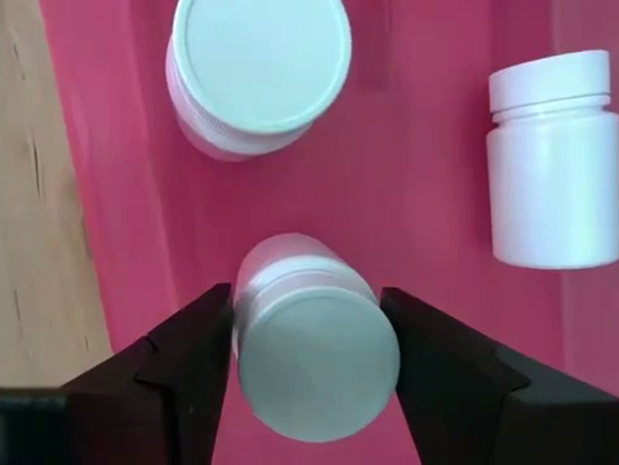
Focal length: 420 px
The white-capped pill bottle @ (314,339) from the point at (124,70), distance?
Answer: They're about 11.4 cm apart.
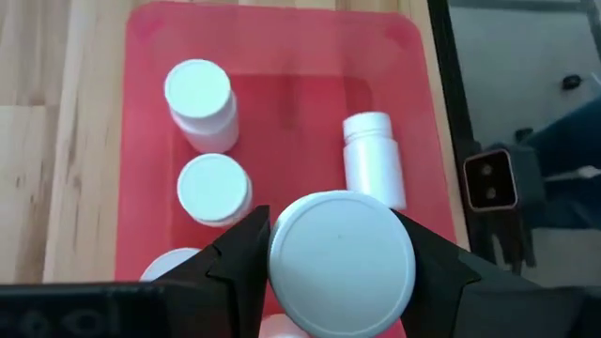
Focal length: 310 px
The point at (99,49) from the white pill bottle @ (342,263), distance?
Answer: They're about 26.7 cm apart.
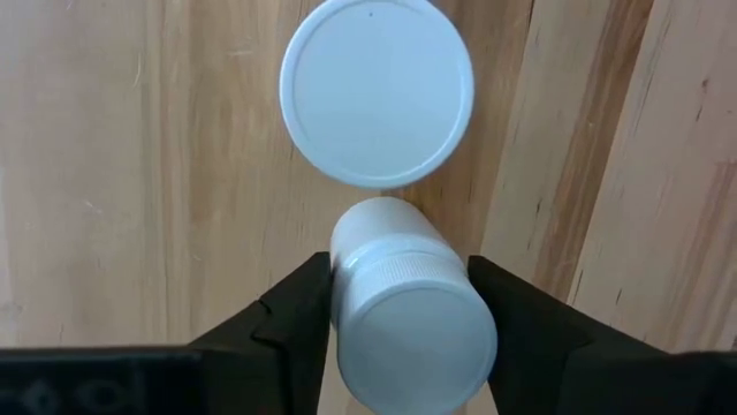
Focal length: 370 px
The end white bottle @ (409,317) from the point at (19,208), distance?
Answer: They're about 14.8 cm apart.
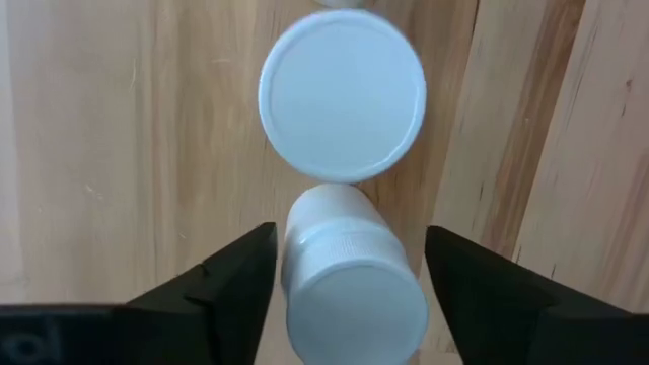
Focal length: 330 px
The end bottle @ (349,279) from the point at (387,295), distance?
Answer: They're about 1.0 cm apart.
